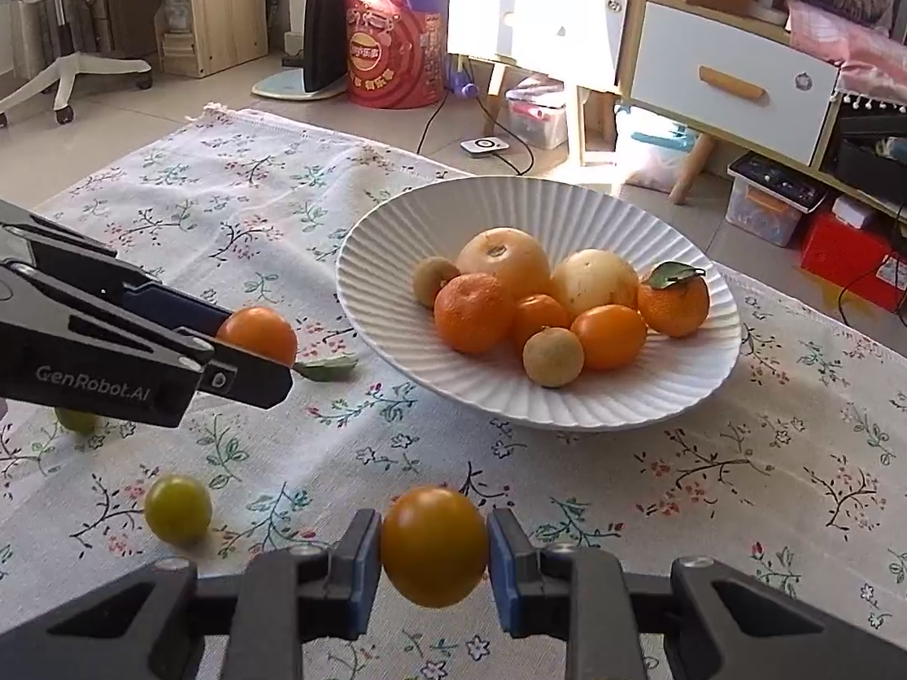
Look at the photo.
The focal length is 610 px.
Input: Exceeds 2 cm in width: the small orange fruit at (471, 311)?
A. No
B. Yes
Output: B. Yes
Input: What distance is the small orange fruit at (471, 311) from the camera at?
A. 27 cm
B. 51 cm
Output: A. 27 cm
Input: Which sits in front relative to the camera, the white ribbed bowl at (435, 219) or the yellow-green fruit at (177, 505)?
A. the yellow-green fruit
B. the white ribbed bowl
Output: A. the yellow-green fruit
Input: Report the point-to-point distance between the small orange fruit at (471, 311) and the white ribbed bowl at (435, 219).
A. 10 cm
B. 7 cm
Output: A. 10 cm
